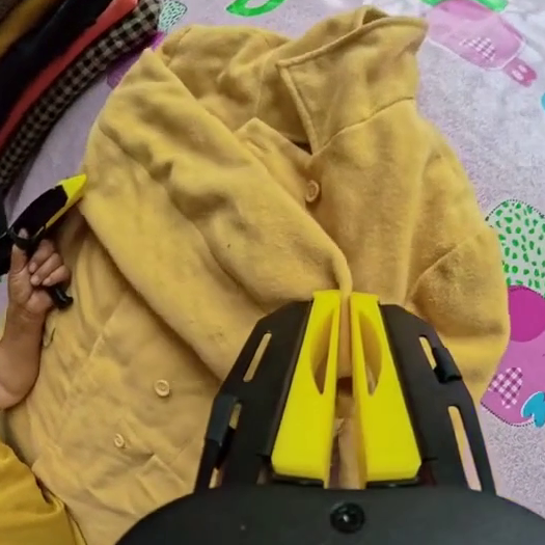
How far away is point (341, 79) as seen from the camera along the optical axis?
239mm

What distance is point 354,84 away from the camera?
229mm

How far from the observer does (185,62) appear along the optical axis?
0.315m

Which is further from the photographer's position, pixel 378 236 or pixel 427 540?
pixel 378 236

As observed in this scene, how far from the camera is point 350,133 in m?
0.236

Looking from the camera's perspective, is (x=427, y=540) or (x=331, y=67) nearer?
(x=427, y=540)

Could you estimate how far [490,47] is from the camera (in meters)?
0.235

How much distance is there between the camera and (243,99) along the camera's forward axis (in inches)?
11.90

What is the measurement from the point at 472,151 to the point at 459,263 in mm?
146

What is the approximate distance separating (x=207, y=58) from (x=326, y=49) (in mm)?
157

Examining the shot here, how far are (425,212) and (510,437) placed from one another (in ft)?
0.874

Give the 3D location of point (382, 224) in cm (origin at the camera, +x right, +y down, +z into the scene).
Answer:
(8.9, -4.0, 22.4)

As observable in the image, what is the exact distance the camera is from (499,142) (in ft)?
0.765

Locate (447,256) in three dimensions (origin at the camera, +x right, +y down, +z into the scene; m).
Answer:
(0.139, -0.014, 0.203)

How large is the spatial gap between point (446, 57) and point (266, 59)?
21.7 cm

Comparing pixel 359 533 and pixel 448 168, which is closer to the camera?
pixel 359 533

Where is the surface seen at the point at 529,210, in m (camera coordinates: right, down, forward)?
(0.263, -0.072, 0.220)

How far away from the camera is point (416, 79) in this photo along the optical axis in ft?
0.747

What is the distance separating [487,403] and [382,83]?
1.112 ft

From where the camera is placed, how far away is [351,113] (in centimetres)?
23.5

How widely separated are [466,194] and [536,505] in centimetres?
39.7
